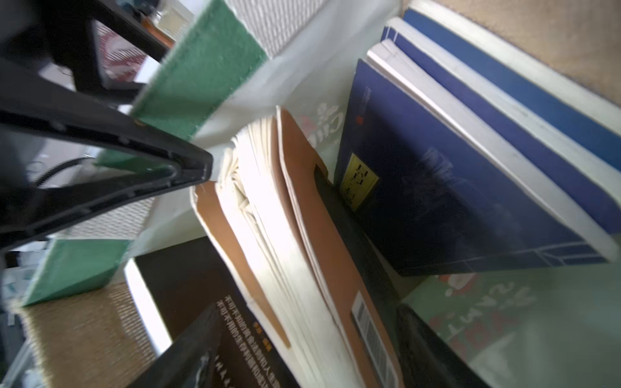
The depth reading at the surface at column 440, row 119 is 10.9 cm.
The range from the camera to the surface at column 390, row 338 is 13.9 cm.
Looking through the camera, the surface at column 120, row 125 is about 7.1 cm away.
